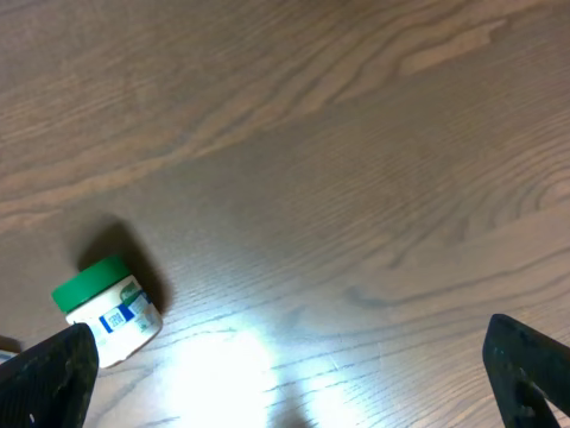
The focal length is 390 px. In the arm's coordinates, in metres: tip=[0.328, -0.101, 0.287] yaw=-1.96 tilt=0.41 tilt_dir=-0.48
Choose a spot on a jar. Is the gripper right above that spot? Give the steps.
Jar: at (102, 299)
Where the gripper would land: (272, 240)
Offset right in the image ≈ -0.143 m
Offset up in the image ≈ -0.044 m
Image right, in the arm's axes = (cos(yaw), sin(yaw)) = (cos(-1.96), sin(-1.96)) = (-0.379, -0.925)
Image up, in the arm's axes = (-sin(yaw), cos(yaw)) = (0.925, -0.379)
Move = offset right × image right + offset up × image up = -0.143 × (-0.379, -0.925) + (-0.044) × (0.925, -0.379) = (0.013, 0.149) m
Goal = tip + move = (0.328, -0.101) + (0.013, 0.149) = (0.341, 0.048) m
Distance to move = √(0.013² + 0.149²) = 0.150 m
Lined up (within 0.02 m)? 0.150 ≥ 0.02, so no
